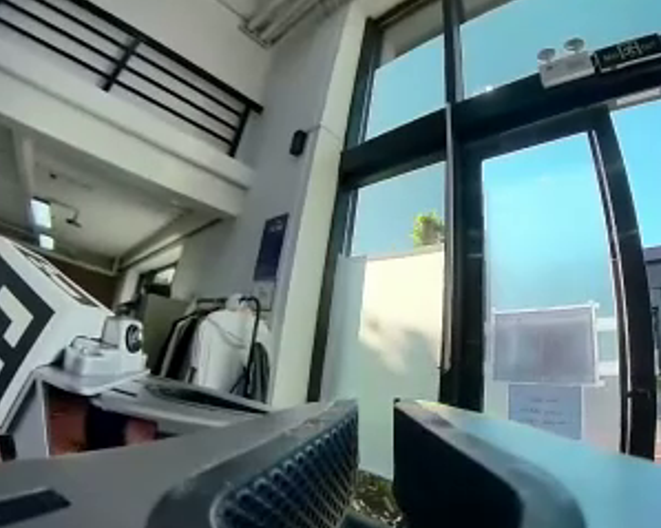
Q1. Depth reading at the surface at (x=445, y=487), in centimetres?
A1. Its depth is about 8.1 cm.

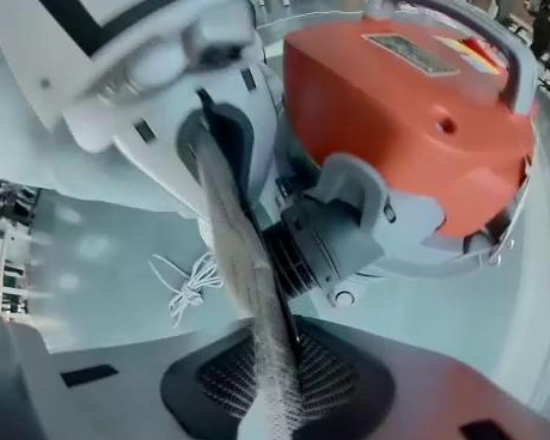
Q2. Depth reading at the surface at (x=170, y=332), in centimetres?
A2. Its depth is about 48.6 cm.

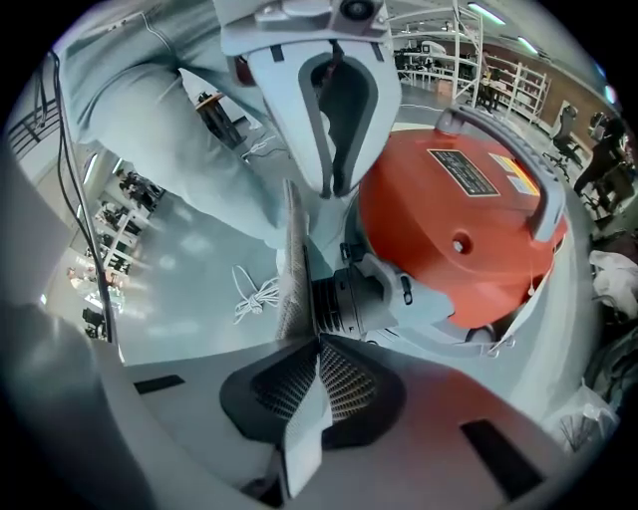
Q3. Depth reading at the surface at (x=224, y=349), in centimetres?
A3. Its depth is about 50.2 cm.

